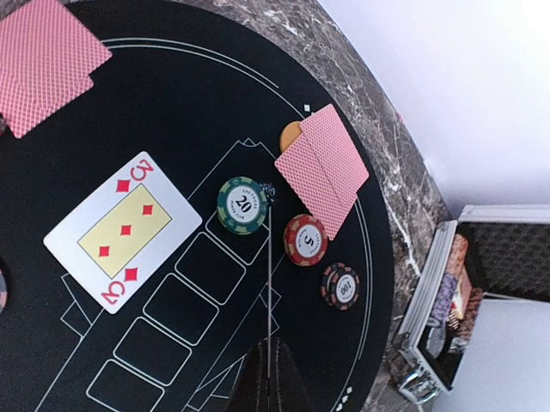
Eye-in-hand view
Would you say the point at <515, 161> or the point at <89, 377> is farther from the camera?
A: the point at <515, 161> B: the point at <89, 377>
A
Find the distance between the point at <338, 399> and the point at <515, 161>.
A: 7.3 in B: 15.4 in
B
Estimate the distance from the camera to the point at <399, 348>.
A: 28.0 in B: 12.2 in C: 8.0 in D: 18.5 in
B
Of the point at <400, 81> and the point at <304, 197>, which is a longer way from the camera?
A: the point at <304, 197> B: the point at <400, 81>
B
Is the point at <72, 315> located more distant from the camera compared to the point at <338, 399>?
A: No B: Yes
A
